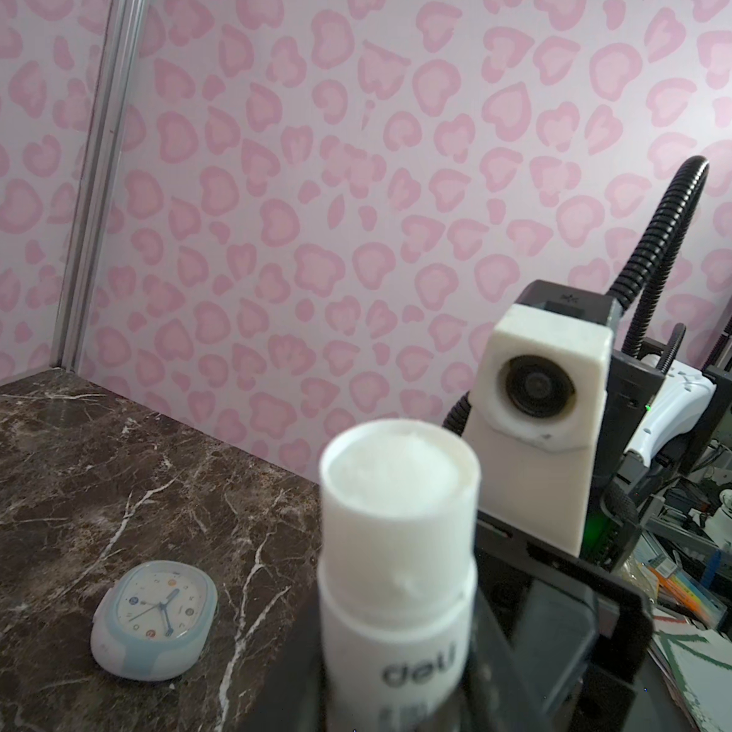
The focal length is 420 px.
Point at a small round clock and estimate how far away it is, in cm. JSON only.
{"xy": [153, 617], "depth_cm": 39.3}
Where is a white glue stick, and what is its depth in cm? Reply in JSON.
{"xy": [367, 468], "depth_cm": 6.0}
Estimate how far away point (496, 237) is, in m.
0.676
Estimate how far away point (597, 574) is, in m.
0.141
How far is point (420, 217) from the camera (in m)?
0.679
